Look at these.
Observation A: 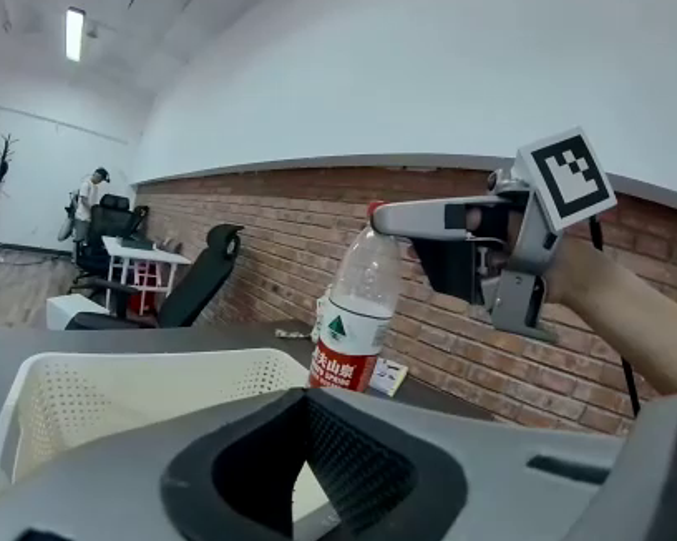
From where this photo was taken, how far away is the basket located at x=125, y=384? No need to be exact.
around 9 in
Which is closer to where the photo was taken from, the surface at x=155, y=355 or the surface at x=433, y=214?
the surface at x=433, y=214
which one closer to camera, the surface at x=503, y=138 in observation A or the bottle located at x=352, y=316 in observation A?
the bottle located at x=352, y=316 in observation A
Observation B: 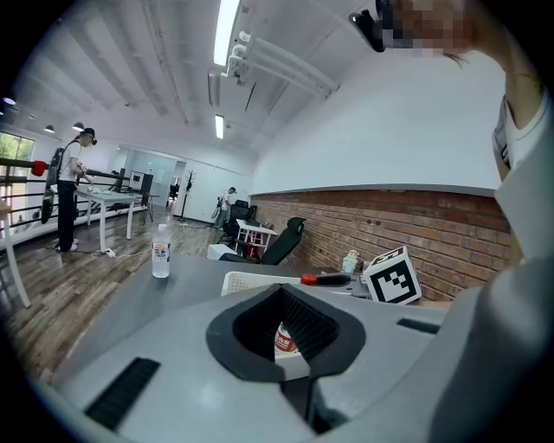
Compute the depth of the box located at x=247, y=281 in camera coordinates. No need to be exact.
around 14 in
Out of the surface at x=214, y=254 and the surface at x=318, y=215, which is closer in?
the surface at x=318, y=215
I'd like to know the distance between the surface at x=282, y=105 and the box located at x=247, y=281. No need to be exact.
around 121 in
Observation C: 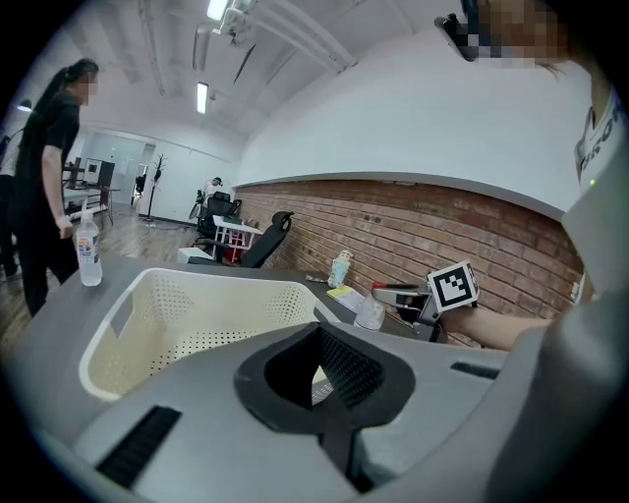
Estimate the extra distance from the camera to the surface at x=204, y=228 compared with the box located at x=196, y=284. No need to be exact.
around 82 in
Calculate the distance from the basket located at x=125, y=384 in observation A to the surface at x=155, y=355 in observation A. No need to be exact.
around 2 in
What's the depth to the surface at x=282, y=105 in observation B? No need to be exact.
around 85 in
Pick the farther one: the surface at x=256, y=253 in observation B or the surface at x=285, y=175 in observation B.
the surface at x=256, y=253 in observation B
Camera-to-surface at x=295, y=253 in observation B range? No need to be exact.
around 62 in
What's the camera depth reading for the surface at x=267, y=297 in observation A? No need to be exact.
around 48 in
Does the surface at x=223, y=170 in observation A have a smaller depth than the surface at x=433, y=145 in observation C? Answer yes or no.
no
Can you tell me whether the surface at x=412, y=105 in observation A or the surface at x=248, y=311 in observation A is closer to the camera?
the surface at x=412, y=105 in observation A
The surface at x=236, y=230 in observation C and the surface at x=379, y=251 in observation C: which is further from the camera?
the surface at x=236, y=230 in observation C
